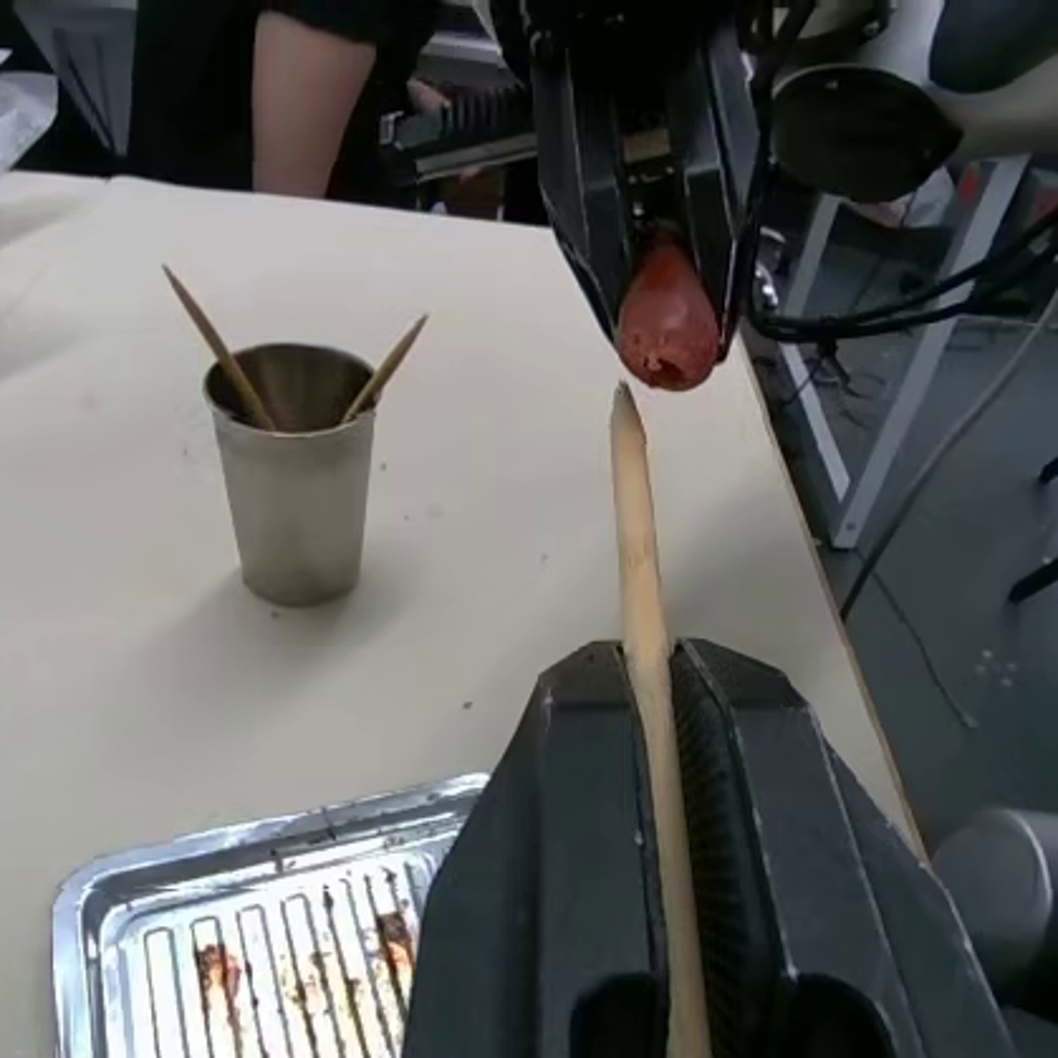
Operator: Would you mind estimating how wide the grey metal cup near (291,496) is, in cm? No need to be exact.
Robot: 5cm
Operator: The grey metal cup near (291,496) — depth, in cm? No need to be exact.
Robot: 35cm
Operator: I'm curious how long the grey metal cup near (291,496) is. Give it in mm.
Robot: 98mm
